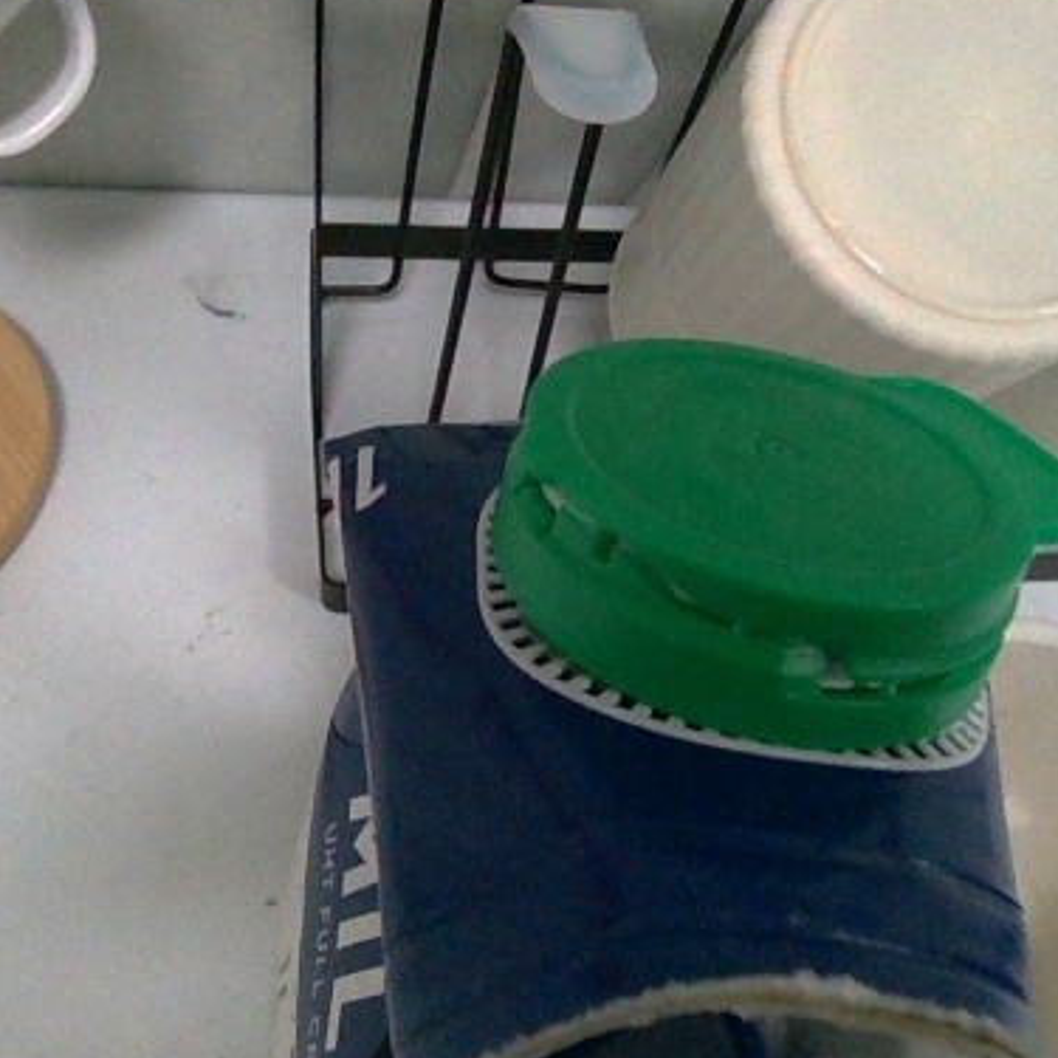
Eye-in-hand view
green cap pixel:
column 777, row 509
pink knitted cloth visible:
No.
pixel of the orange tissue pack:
Not visible.
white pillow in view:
No.
